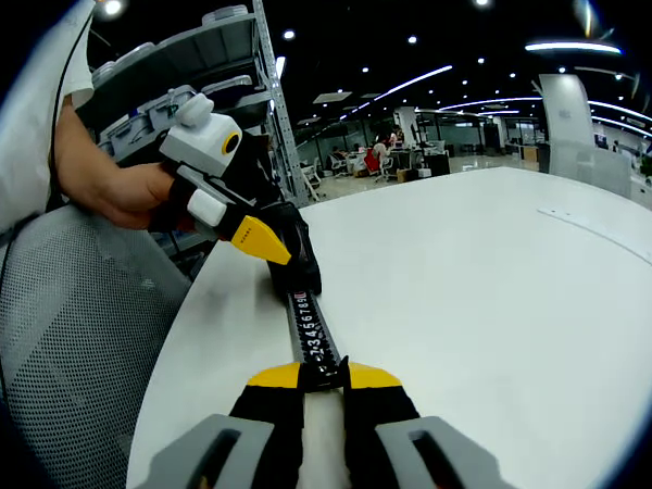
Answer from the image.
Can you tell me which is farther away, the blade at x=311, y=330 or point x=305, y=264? point x=305, y=264
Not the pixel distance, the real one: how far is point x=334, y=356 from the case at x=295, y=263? 9.5 cm
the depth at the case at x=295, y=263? 19.6 cm
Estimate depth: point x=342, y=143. 573.2 cm
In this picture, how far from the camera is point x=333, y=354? 12.3 cm
